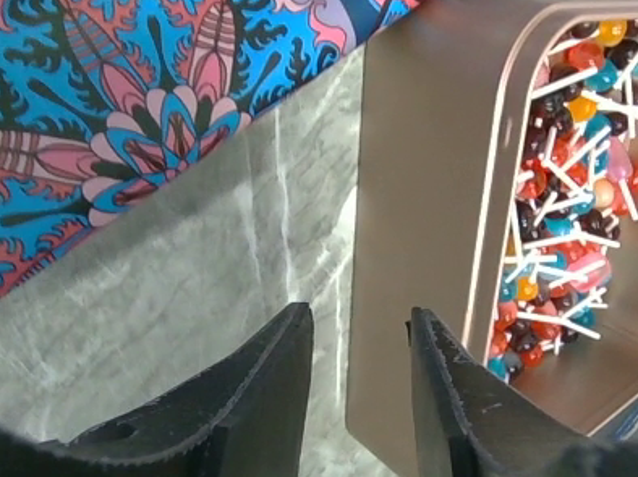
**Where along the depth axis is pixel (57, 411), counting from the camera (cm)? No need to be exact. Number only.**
17

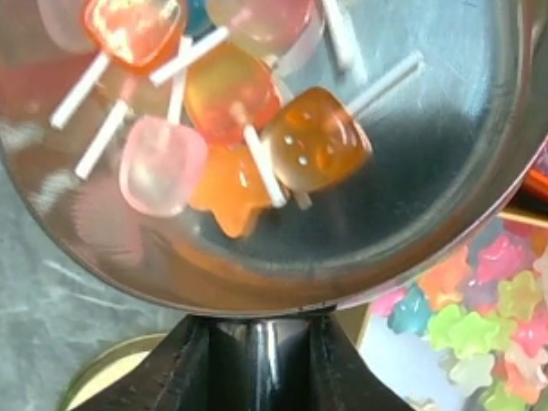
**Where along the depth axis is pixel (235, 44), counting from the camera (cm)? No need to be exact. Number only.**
13

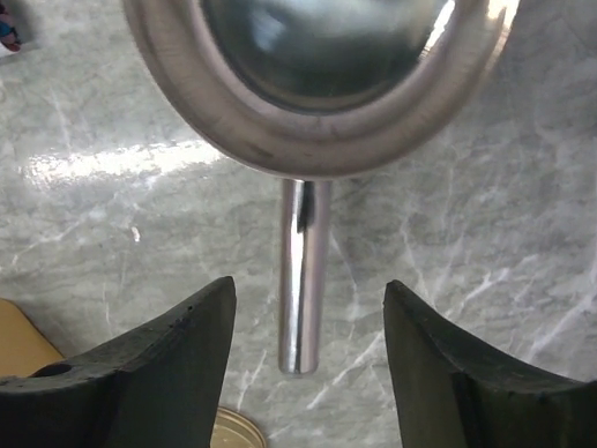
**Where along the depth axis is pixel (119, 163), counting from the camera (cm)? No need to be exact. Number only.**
21

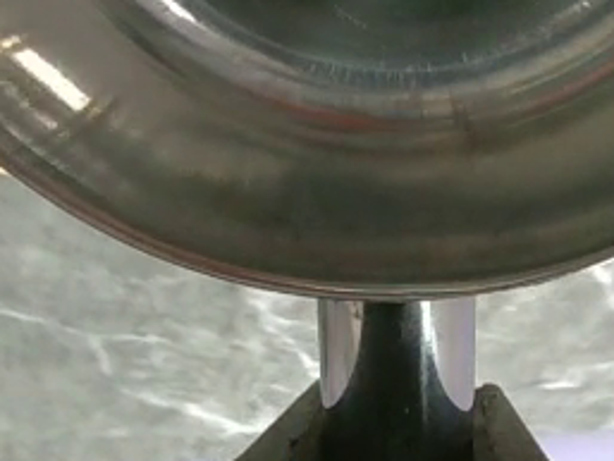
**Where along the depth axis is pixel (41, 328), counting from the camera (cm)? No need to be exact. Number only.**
36

